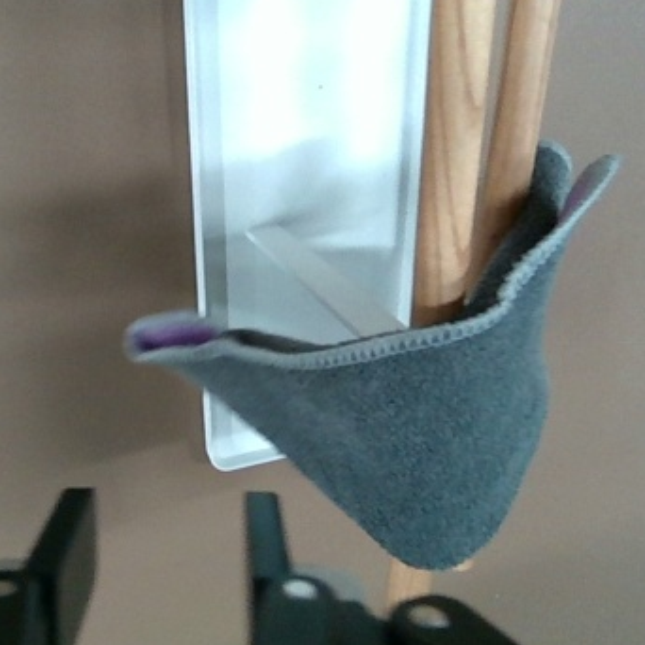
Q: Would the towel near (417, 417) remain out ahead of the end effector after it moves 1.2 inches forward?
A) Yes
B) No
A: A
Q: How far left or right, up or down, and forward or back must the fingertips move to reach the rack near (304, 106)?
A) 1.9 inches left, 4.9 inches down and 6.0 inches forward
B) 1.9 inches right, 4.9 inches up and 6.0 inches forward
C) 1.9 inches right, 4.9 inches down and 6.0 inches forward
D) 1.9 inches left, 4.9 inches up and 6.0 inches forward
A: B
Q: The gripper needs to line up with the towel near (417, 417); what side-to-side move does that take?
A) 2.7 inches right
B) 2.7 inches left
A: A
